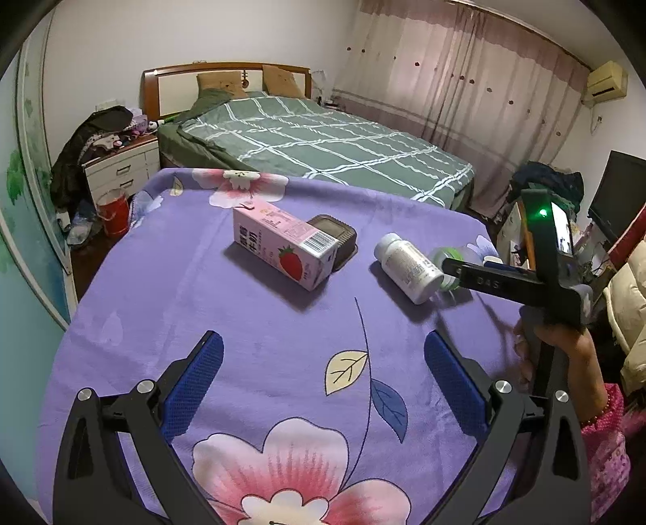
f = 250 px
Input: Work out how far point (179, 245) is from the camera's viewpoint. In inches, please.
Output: 10.7
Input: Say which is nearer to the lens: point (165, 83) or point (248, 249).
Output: point (248, 249)
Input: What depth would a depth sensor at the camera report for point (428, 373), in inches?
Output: 8.2
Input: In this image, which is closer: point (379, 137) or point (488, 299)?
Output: point (488, 299)
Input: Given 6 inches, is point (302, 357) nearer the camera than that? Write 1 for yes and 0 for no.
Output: 0
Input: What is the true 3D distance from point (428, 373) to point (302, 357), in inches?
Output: 4.8
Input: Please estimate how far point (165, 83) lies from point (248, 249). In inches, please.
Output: 81.2
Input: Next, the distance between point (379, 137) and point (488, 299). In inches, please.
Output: 67.1
